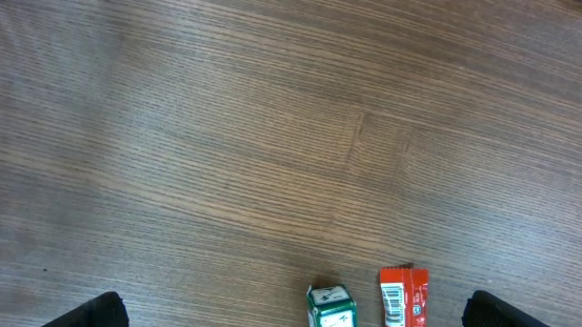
Distance from the claw tips to the green box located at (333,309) is estimated at 13.6 centimeters.
The red stick pack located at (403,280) lies to the gripper's right.
